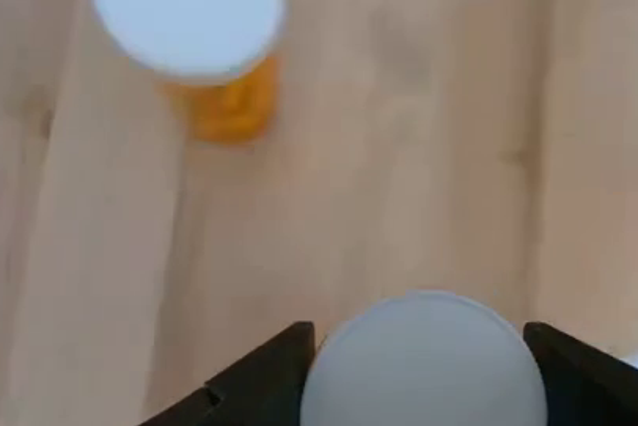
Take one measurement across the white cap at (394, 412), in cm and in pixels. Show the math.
Actual size ≈ 4.2 cm
Edges: (300, 412), (546, 412)
Apparent size = 546 − 300 = 246 px
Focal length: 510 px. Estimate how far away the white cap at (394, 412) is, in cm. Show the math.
Distance from the camera = focal length × actual size ÷ apparent size = 510 × 4.2 ÷ 246 = 8.7 cm
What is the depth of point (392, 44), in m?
0.20
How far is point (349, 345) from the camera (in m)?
0.09
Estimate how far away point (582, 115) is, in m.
0.21
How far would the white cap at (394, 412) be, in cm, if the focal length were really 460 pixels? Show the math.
Distance from the camera = focal length × actual size ÷ apparent size = 460 × 4.2 ÷ 246 = 7.9 cm
